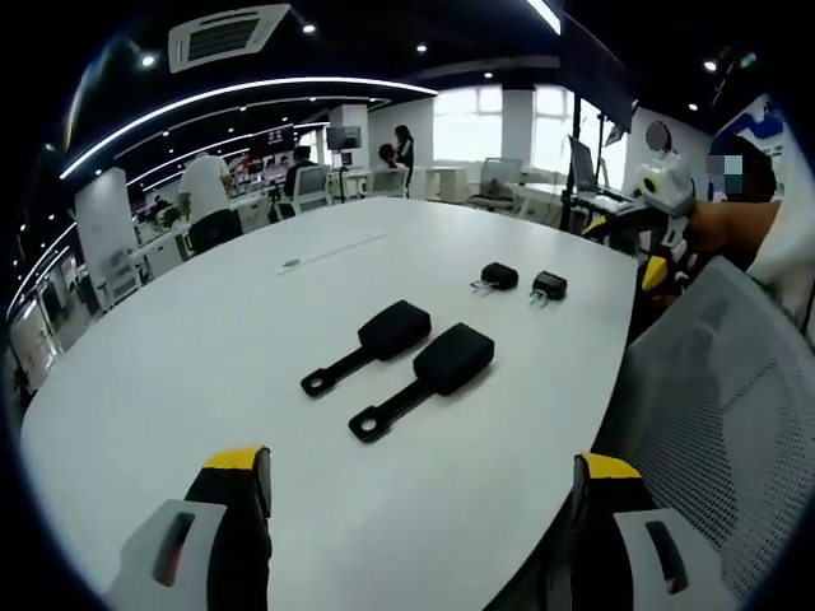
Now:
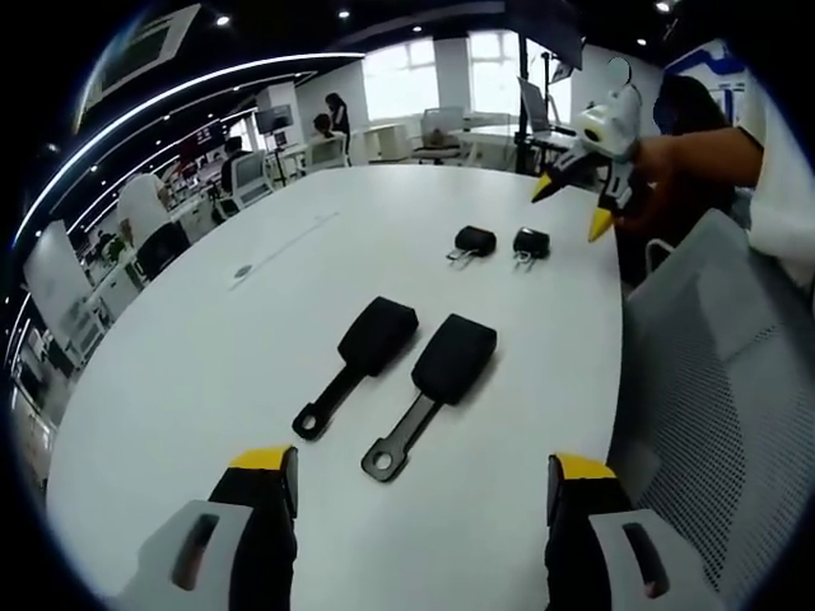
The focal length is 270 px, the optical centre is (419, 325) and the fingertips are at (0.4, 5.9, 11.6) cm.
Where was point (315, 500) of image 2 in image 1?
[303, 448]
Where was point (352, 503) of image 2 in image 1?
[335, 454]
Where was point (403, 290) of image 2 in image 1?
[426, 304]
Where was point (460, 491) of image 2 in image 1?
[431, 465]
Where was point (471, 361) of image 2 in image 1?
[467, 362]
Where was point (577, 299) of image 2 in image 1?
[581, 336]
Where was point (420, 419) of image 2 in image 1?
[411, 400]
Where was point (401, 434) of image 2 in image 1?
[391, 407]
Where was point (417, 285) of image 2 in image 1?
[440, 302]
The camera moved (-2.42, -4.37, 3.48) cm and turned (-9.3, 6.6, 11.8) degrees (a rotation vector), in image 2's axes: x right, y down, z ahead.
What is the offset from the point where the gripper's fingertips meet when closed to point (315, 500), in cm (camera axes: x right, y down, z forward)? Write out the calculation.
Same point in image 1: (303, 448)
Lens distortion: too large to triangulate
Depth: about 16.3 cm
Right of the camera: about -8.0 cm
Down from the camera: about 13.4 cm
From the fingertips = (right, down, depth) - fingertips = (-8.0, 13.4, 16.3) - (0.4, 5.9, 11.6) = (-8.4, 7.5, 4.7) cm
Between the fingers? no
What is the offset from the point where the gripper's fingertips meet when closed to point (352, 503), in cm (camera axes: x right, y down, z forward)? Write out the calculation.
Same point in image 1: (335, 454)
Lens distortion: too large to triangulate
Depth: about 16.2 cm
Right of the camera: about -5.0 cm
Down from the camera: about 13.0 cm
From the fingertips = (right, down, depth) - fingertips = (-5.0, 13.0, 16.2) - (0.4, 5.9, 11.6) = (-5.4, 7.1, 4.6) cm
Between the fingers? no
